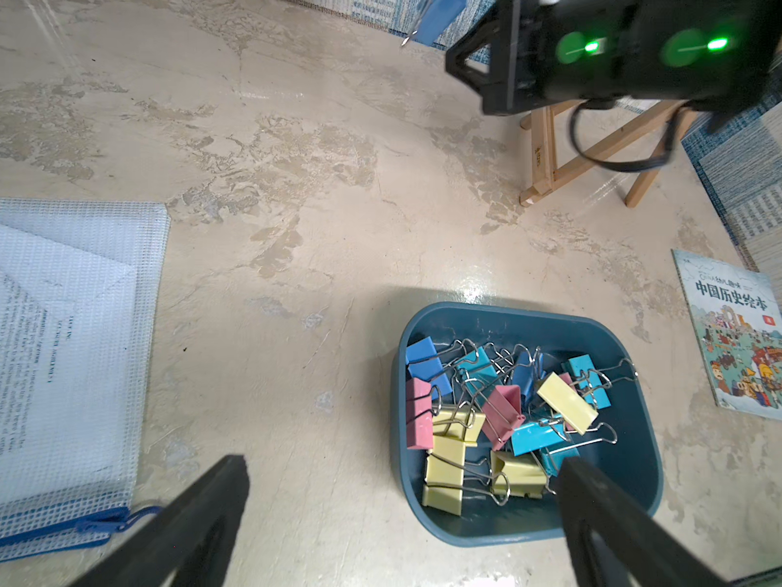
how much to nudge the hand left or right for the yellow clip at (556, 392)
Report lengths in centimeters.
13.7 right
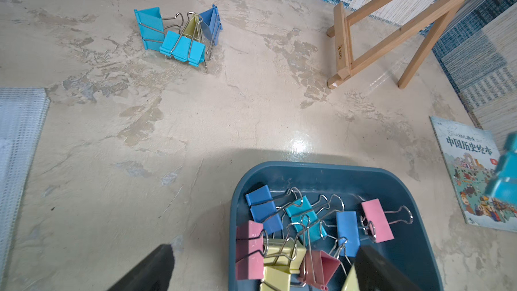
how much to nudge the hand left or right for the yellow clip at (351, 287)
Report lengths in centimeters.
9.7 right
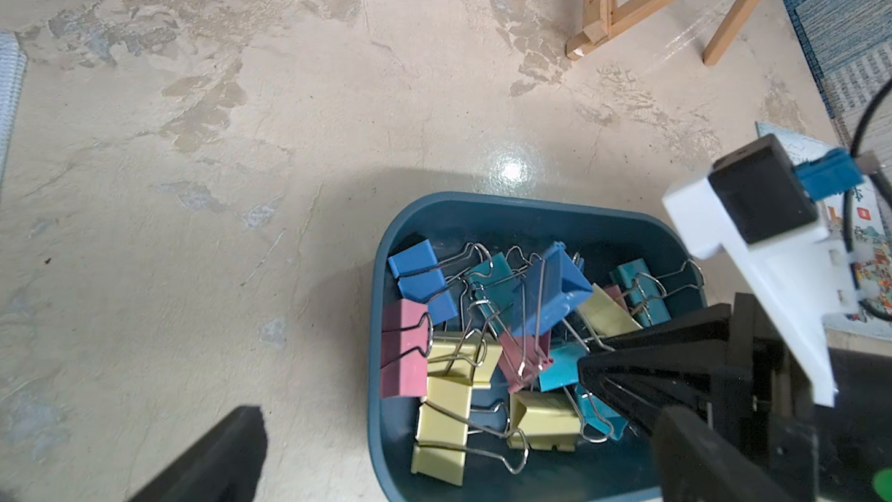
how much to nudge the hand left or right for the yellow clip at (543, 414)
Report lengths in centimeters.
5.0 right
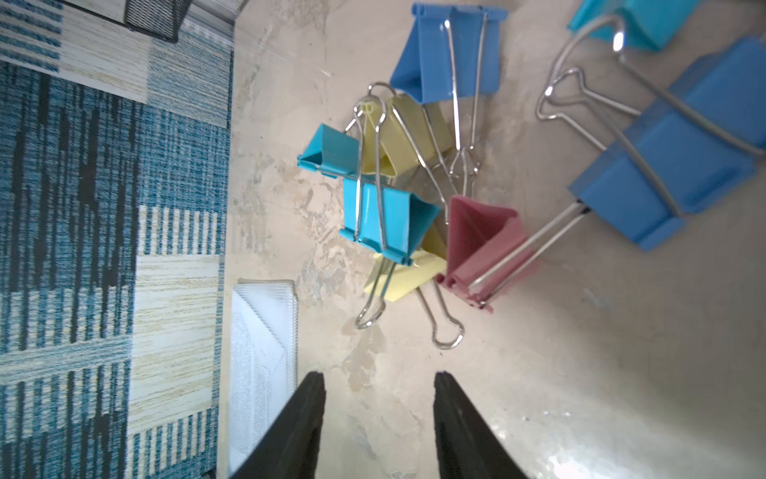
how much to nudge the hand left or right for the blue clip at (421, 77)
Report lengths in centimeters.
1.7 right
